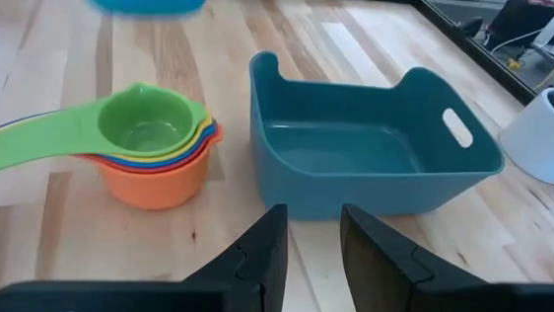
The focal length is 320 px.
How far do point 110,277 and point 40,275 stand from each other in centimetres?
4.0

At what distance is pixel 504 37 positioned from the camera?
2.91 m

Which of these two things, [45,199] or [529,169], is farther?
[529,169]

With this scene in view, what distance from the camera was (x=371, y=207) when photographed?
0.26 metres

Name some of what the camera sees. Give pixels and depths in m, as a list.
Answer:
- basket [361, 197]: 0.235 m

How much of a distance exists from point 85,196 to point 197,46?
24.2 cm

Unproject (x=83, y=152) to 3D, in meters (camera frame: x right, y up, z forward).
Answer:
(-0.116, 0.002, 0.193)

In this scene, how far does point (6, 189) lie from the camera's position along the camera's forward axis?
0.23 metres

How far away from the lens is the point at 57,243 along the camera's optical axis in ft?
0.71

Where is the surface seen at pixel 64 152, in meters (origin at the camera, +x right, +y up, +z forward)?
(-0.125, 0.002, 0.190)

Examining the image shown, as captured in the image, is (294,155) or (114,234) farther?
(294,155)

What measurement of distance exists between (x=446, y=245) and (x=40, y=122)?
326 mm

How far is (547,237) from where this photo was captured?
12.40 inches

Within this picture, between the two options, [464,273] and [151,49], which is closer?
[464,273]

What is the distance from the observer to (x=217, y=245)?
9.35 inches

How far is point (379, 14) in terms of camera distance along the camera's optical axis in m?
0.62

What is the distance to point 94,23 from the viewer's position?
0.40 metres

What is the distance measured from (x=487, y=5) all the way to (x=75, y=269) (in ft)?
14.86
